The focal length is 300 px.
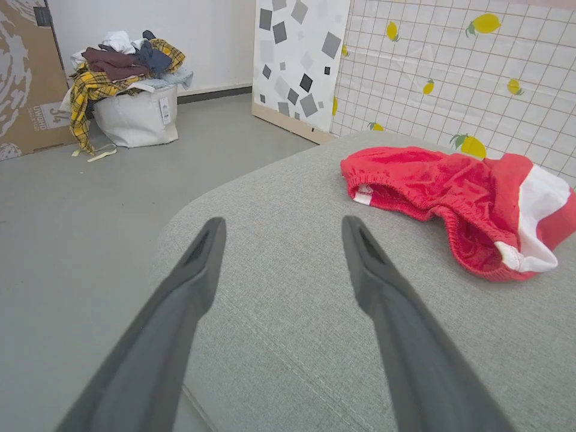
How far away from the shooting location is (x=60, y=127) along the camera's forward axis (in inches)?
41.91

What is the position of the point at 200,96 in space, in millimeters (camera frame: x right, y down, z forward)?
(-511, -691, 1676)

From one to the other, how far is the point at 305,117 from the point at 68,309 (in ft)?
3.54

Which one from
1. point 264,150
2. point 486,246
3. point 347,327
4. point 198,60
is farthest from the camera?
point 198,60

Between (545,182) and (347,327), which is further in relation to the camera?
(545,182)

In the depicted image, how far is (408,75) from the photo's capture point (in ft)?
3.11

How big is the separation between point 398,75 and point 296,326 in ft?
3.20

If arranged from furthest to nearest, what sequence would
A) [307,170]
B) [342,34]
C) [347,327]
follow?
[342,34]
[307,170]
[347,327]

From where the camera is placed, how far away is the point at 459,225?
26.9cm

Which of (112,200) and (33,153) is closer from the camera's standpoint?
(112,200)

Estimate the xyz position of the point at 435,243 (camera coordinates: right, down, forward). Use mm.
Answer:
(148, 27, 309)

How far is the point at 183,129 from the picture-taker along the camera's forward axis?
4.423 ft

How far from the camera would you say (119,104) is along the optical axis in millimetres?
1025

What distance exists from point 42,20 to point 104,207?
65.7 centimetres

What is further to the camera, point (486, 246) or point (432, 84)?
point (432, 84)

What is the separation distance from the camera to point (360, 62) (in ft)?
3.40

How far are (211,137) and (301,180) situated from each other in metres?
1.02

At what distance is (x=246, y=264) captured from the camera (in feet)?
0.94

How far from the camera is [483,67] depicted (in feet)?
2.65

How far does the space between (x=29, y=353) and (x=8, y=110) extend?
88.7cm

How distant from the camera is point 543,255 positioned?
0.807 ft

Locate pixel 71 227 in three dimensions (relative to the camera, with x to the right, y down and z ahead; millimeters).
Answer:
(-586, 32, 767)

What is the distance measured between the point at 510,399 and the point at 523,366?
28 millimetres
